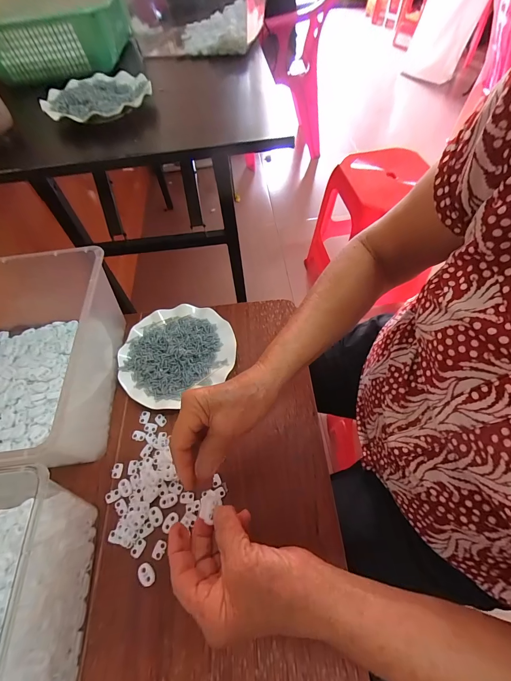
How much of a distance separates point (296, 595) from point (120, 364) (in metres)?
0.390

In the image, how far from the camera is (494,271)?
7.89 inches

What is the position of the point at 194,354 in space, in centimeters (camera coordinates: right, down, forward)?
(-9.6, 2.2, 47.5)

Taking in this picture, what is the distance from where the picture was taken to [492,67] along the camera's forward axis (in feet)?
4.798

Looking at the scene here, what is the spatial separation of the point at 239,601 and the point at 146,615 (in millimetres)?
204

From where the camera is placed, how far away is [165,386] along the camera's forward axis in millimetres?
445

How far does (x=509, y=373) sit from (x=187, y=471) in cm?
25.7

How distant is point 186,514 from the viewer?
14.57 inches

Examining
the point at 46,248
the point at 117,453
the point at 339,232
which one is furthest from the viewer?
the point at 339,232

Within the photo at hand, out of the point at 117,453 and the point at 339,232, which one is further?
the point at 339,232

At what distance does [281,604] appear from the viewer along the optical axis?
19.4 cm

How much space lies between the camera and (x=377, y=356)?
35.5cm

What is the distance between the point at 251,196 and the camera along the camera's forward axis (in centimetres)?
173.8

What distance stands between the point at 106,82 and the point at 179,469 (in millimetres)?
703

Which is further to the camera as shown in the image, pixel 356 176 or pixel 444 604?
pixel 356 176

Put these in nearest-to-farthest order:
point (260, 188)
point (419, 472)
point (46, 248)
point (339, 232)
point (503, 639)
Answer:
point (503, 639)
point (419, 472)
point (46, 248)
point (339, 232)
point (260, 188)

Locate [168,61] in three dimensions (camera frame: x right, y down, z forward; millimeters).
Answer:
(-200, -641, 684)

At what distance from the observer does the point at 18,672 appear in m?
0.260

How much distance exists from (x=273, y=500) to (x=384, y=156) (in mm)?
999

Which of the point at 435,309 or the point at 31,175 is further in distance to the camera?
the point at 31,175

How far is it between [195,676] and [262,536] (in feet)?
0.447

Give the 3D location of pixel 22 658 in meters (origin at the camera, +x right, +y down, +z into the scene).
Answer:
(-0.205, 0.281, 0.263)

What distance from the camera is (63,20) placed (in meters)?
0.564
